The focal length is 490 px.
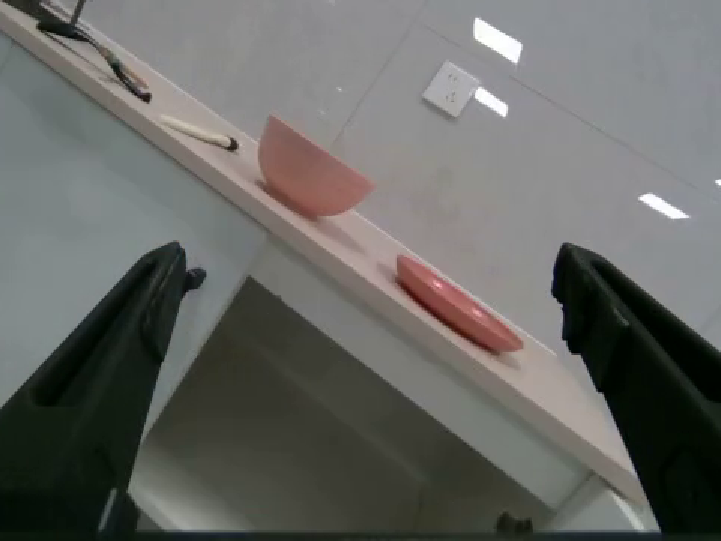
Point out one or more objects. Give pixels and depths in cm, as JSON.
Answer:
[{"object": "bowl", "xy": [311, 173], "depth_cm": 50.3}]

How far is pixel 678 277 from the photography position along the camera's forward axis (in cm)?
92.7

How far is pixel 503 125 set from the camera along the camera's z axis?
0.98 metres

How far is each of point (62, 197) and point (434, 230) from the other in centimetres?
68.9

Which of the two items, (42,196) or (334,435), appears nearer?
(42,196)

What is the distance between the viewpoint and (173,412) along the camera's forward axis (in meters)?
0.71

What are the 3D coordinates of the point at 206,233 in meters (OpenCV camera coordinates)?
(-0.156, -0.037, 0.488)

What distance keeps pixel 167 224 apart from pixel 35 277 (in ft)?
0.62

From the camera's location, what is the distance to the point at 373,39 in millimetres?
1033

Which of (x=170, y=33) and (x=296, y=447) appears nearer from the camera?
(x=296, y=447)

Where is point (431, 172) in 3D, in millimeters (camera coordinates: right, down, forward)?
(143, -202, 1018)

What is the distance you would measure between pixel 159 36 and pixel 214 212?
895 millimetres

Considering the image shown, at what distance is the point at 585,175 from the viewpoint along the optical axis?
0.95 m

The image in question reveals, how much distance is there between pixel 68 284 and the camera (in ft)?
1.76

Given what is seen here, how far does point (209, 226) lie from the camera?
1.596ft

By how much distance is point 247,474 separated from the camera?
69.8 centimetres

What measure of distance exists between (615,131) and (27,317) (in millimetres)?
996

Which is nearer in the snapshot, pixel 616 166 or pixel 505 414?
pixel 505 414
